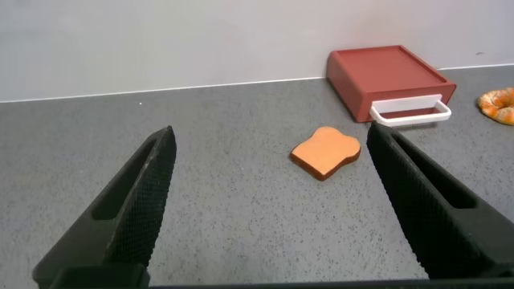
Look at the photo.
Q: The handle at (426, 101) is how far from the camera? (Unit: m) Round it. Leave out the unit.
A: 0.54
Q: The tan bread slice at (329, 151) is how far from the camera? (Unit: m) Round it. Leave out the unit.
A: 0.48
